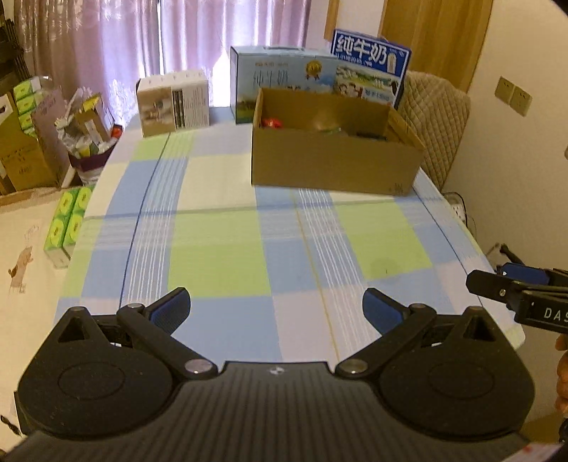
From where the picture was taken, the point at [383, 255] is about 0.420 m away.
Going straight from the point at [73, 132] to the point at [383, 255] covers 1.241 m.
The depth at the point at [280, 205] is 0.478 m.
Comparing the point at [366, 126] and the point at [73, 132], the smaller distance from the camera belongs to the point at [366, 126].
